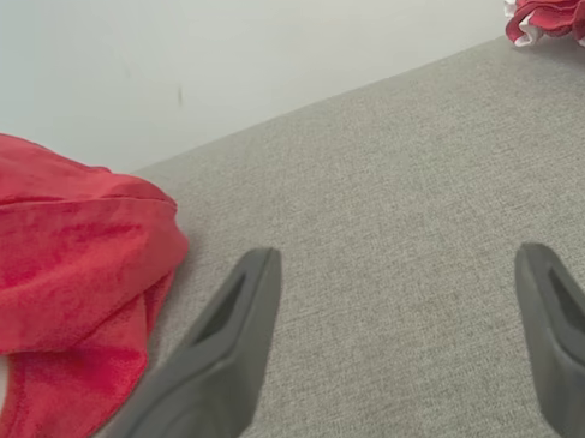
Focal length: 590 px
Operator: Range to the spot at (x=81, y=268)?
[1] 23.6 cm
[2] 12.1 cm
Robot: [1]
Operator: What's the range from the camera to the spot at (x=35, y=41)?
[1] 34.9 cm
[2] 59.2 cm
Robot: [2]
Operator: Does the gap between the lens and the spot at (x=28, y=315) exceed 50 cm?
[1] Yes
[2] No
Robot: [2]
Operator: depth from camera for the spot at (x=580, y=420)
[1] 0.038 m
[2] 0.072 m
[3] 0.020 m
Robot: [2]
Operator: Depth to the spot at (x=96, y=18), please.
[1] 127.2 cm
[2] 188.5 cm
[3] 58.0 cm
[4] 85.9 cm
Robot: [3]
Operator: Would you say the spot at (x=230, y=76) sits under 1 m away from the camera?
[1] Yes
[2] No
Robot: [1]
